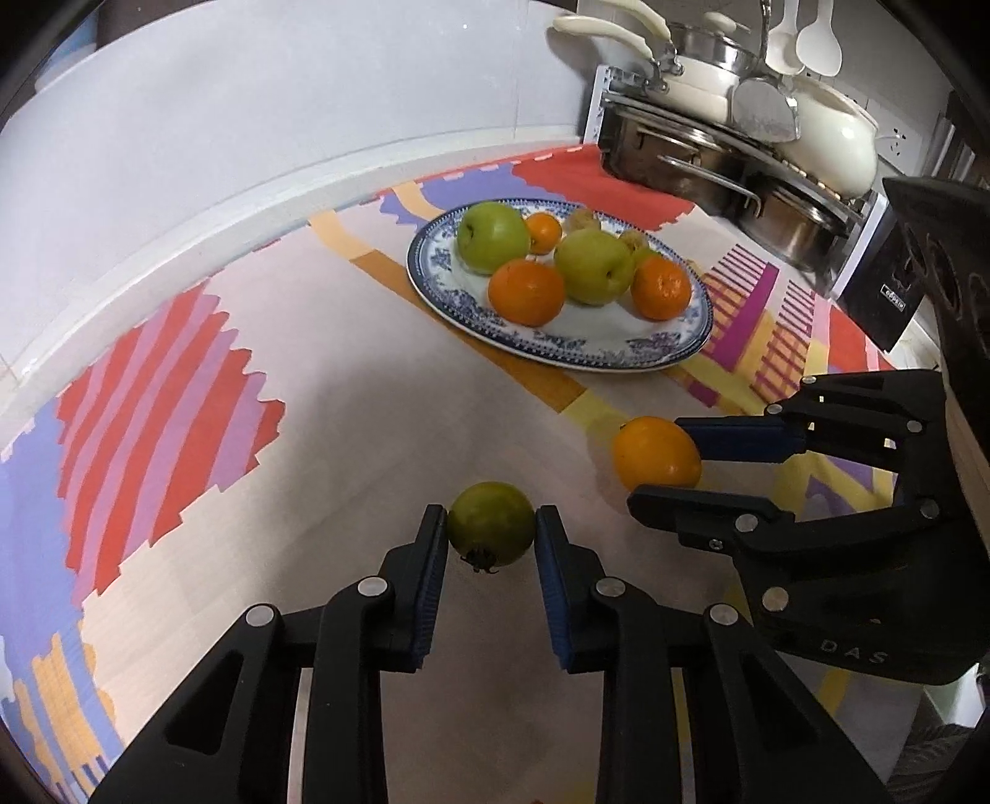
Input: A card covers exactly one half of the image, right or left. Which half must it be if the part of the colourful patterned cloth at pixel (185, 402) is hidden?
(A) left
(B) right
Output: A
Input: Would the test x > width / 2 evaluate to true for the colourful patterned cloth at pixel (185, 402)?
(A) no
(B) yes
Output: A
